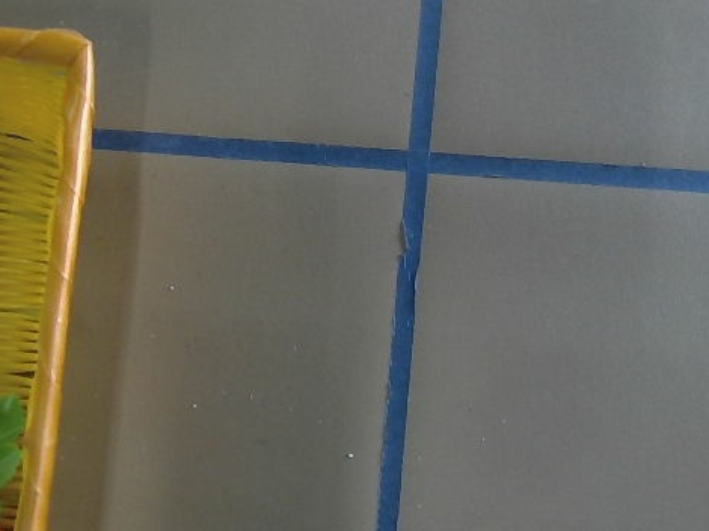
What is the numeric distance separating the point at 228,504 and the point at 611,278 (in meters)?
0.21

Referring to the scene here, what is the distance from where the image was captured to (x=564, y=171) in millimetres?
324

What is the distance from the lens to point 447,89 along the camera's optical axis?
329 mm

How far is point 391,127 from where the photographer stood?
33.1cm

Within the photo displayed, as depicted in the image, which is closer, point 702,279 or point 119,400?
point 702,279

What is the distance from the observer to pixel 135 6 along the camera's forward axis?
1.123 feet

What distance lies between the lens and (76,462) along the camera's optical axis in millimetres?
344

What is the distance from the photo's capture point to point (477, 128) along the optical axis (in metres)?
0.33

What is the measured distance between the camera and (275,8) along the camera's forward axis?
336 mm

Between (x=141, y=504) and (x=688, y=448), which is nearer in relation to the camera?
(x=688, y=448)

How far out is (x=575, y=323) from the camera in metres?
0.32

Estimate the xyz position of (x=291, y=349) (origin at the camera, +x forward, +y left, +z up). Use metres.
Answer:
(0.336, 0.030, -0.040)

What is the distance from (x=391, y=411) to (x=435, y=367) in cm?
2.9

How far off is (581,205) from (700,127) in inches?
2.60

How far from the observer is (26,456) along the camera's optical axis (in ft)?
0.93

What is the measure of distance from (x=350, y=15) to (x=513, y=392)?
7.71 inches

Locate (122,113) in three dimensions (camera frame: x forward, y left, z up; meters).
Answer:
(0.342, 0.113, 0.074)

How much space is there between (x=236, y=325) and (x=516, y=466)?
14.8cm

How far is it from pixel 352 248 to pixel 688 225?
157mm

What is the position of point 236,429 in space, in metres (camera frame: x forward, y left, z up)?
(0.338, 0.056, -0.078)
